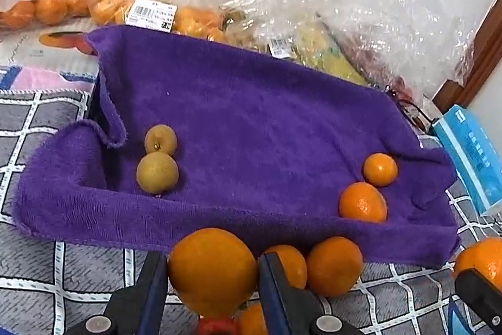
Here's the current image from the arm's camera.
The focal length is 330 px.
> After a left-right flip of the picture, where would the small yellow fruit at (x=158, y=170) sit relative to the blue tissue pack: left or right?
right
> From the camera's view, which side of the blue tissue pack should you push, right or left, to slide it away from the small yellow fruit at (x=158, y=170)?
left
